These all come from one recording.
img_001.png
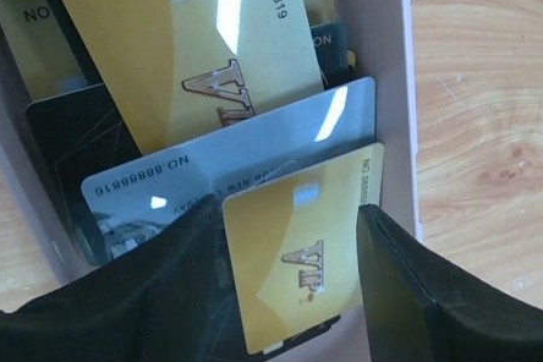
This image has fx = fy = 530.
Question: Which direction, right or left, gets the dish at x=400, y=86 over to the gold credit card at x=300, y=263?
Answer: left

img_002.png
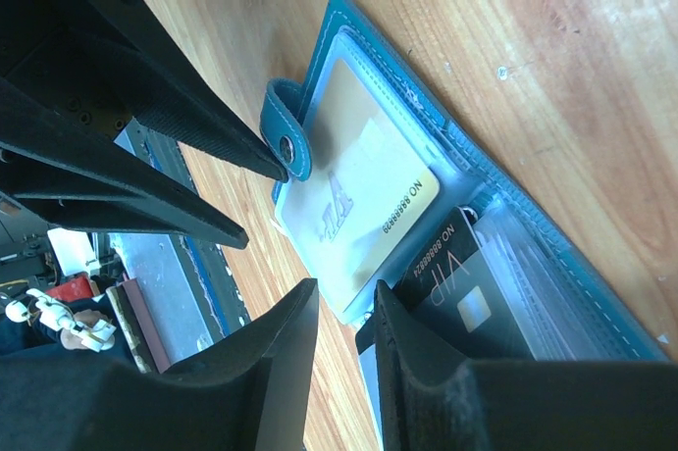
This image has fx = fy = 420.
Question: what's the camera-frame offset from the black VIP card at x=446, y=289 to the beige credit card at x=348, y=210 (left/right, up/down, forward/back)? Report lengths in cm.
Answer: left by 3 cm / up by 2 cm / forward by 3 cm

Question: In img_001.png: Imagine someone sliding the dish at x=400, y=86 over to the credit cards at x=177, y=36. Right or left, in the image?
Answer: left

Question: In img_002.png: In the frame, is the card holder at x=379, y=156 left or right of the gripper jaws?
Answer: right

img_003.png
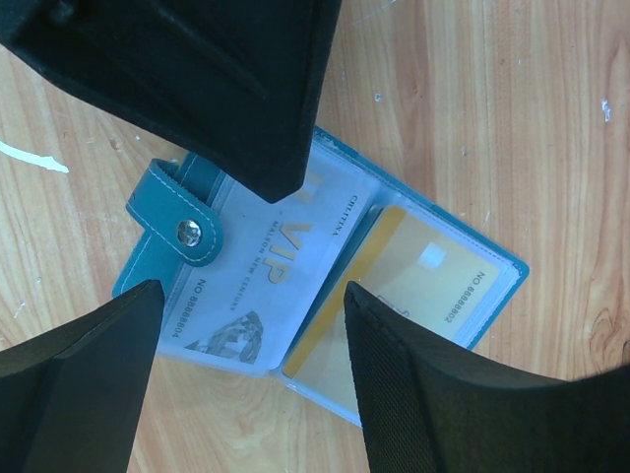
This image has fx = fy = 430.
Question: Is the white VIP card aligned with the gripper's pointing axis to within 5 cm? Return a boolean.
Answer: true

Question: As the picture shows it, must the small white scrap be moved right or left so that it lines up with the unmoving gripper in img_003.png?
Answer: right

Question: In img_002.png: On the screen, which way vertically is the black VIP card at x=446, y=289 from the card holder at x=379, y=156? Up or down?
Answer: down

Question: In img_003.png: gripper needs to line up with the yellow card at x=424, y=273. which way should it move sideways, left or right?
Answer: right

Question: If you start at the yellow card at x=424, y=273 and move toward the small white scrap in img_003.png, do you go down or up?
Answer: up

